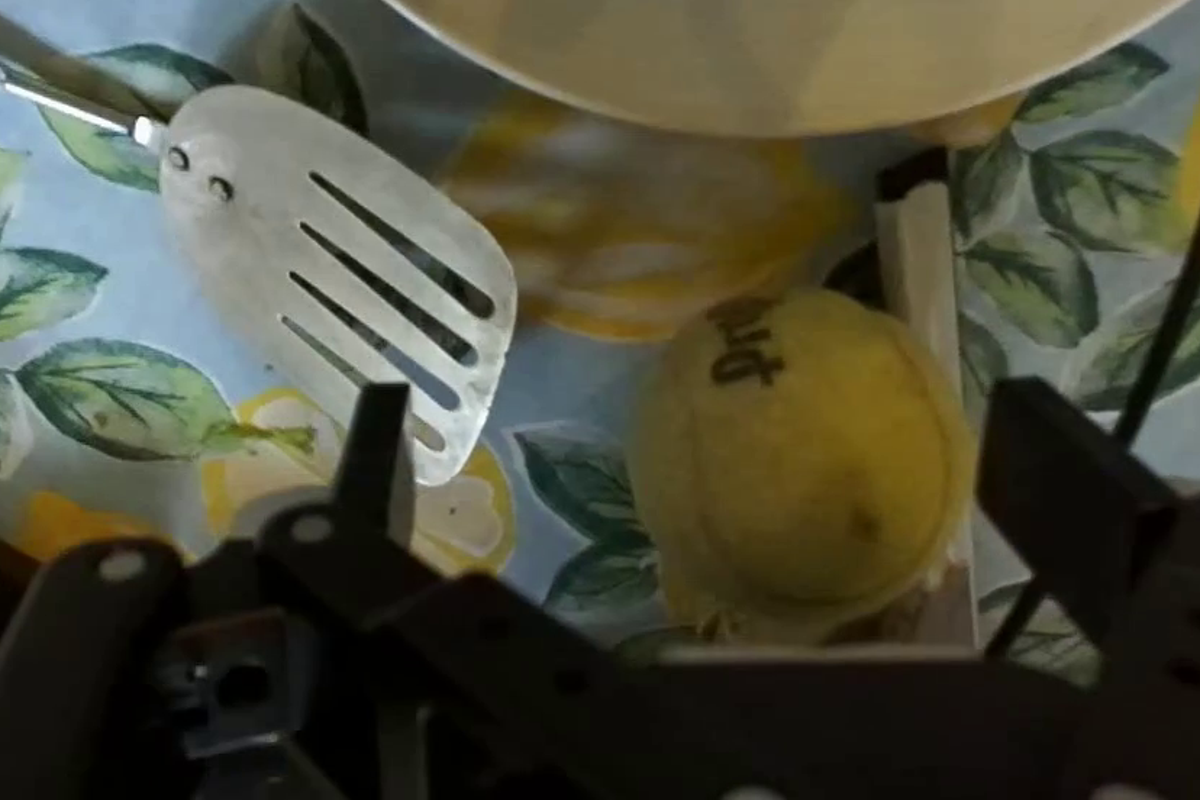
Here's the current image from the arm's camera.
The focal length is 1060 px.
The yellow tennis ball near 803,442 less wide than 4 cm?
No
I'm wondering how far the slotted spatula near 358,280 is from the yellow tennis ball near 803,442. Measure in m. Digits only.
0.096
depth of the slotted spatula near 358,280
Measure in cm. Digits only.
22.5
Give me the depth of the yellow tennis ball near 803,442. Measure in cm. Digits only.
20.2
